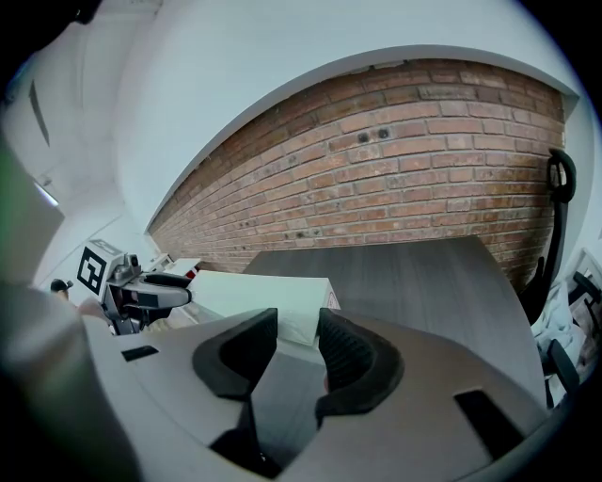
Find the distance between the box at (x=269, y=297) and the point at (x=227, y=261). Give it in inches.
53.3
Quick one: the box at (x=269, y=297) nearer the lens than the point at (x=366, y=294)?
Yes.
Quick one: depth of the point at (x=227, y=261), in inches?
50.3
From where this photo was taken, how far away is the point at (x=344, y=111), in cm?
38.3
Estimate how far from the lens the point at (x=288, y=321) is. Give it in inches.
4.1
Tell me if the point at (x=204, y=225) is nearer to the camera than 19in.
No.
